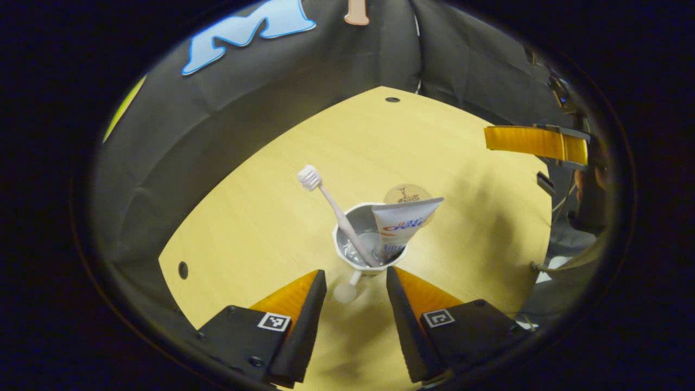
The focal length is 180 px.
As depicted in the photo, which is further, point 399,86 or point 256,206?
point 399,86

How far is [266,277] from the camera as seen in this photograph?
0.856ft

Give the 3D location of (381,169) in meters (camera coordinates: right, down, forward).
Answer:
(0.072, -0.073, 0.359)

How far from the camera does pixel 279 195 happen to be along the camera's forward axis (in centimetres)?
35.4

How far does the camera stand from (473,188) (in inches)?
12.08

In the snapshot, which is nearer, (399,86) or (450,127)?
(450,127)

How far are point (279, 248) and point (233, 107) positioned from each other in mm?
428

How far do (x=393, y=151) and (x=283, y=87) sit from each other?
1.284ft

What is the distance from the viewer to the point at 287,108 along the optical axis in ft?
1.477

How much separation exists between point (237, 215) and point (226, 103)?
0.339 meters

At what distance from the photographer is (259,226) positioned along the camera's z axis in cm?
31.8

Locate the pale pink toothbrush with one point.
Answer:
(331, 204)

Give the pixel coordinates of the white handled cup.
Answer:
[365, 238]

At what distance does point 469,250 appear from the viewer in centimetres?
24.4

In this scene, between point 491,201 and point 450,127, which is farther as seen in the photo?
point 450,127

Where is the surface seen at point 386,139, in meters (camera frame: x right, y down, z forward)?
(0.099, -0.174, 0.410)

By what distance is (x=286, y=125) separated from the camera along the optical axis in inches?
19.19

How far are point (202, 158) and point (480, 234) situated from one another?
0.708 m

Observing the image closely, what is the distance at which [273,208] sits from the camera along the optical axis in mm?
337
